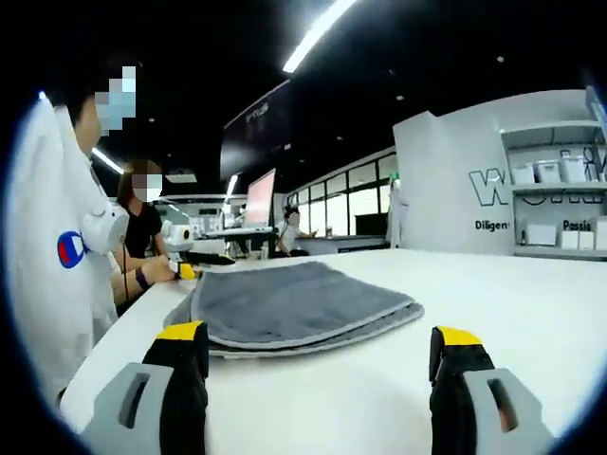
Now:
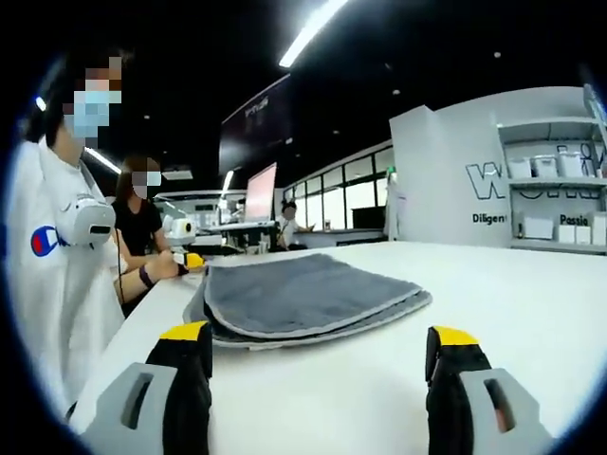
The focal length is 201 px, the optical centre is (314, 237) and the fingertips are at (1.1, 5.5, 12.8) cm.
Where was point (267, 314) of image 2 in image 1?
[249, 323]
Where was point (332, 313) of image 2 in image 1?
[314, 325]
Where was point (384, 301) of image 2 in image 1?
[372, 314]
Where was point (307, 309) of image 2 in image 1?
[290, 320]
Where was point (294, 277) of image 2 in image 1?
[285, 285]
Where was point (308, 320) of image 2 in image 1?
[287, 332]
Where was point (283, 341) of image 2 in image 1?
[256, 352]
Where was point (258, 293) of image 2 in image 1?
[244, 301]
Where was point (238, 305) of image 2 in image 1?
[219, 314]
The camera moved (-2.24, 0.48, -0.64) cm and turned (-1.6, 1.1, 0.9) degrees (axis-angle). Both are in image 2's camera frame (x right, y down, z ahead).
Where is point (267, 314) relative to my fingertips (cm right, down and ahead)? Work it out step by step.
Same point in image 1: (249, 323)
Lens distortion: too large to triangulate
Depth by eye ≈ 21.0 cm
Right of the camera ≈ -5.2 cm
Down from the camera ≈ 8.6 cm
Offset = (right, down, depth) - fingertips = (-5.2, 8.6, 21.0) - (1.1, 5.5, 12.8) = (-6.3, 3.1, 8.2) cm
Between the fingers? no
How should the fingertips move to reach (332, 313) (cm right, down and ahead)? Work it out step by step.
Same point in image 1: (314, 325)
Lens distortion: small
Without the rotation = (314, 325) rotated by (1.6, -1.1, -0.9) degrees = (311, 318)
Disparity in x = 311 - 332 = -21 px
Pixels from centre = 311 - 314 = -3 px
Depth = (focal length * move right - pixels from centre * move ahead) / disparity = (201 * (-2.24) - (-3) * (-0.64)) / (-21) = (-450.24 - 1.92) / (-21) = -452.16 / (-21) = 21.5 cm
Right of the camera ≈ 2.0 cm
Down from the camera ≈ 8.5 cm
Offset = (right, down, depth) - fingertips = (2.0, 8.5, 21.5) - (1.1, 5.5, 12.8) = (0.9, 3.0, 8.7) cm
Between the fingers? no
